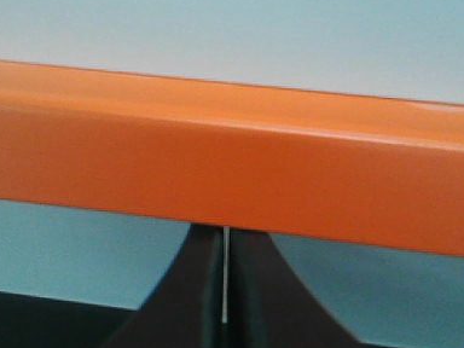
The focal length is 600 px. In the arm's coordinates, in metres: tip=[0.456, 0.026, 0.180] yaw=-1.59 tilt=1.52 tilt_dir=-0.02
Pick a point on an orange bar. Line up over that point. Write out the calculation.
Orange bar: at (224, 167)
Spot straight below the gripper: (225, 259)
Error right in the image: about -0.002 m
Error up in the image: about -0.005 m, after correcting for the viewing angle (in raw pixels, the point is above the landing spot)
Image right, in the arm's axes = (cos(yaw), sin(yaw)) = (cos(-1.59), sin(-1.59)) = (-0.019, -1.000)
Image up, in the arm's axes = (-sin(yaw), cos(yaw)) = (1.000, -0.019)
Move = error right * image right + error up * image up = -0.002 * (-0.019, -1.000) + (-0.005) * (1.000, -0.019) = (-0.005, 0.002) m
Target = tip + move = (0.456, 0.026) + (-0.005, 0.002) = (0.451, 0.028) m
Distance to move = sqrt((-0.005)^2 + 0.002^2) = 0.005 m
Lined up before moving (within 0.02 m)? 0.005 < 0.02, so yes
